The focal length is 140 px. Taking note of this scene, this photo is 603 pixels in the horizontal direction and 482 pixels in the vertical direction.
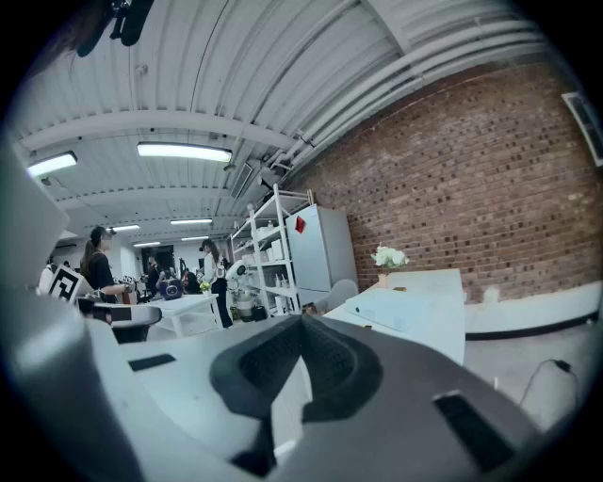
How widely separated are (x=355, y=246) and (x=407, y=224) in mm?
659

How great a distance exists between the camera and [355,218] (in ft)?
5.493

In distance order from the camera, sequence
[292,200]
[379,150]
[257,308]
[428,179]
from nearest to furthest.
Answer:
1. [428,179]
2. [379,150]
3. [292,200]
4. [257,308]

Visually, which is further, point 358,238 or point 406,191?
point 358,238

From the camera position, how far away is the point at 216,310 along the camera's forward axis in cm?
133.2

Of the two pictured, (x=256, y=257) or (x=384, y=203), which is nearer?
(x=384, y=203)

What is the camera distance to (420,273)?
1.003 meters

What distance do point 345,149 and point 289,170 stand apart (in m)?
1.023

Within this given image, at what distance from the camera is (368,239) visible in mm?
1569

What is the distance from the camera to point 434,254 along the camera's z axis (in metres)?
1.039

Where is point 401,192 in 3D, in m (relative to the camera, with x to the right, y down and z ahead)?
(0.995, -0.513, 1.223)

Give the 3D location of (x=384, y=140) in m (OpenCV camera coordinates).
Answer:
(0.905, -1.138, 1.246)

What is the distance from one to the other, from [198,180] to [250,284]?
2.460 meters

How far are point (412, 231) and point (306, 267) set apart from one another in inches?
45.07

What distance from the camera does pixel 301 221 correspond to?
1484 mm

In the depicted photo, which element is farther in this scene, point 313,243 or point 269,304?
point 269,304

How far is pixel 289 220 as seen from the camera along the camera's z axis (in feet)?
5.435

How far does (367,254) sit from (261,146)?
2.350 metres

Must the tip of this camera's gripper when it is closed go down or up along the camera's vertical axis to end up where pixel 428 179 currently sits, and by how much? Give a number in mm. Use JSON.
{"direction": "up", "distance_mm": 650}

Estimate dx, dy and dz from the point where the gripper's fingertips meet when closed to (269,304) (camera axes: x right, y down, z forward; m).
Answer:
(-0.590, 1.053, 2.305)

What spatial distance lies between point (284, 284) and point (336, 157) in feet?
6.421

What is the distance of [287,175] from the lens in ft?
8.416

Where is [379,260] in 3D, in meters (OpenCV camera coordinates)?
(0.418, 0.094, 0.725)

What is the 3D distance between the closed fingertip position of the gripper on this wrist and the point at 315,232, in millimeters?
1272

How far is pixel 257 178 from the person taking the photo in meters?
2.370

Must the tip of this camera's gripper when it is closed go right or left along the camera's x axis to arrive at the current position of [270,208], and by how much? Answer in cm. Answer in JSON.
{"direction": "left", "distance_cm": 49.4}

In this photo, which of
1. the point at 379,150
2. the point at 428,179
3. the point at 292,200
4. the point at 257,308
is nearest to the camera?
the point at 428,179
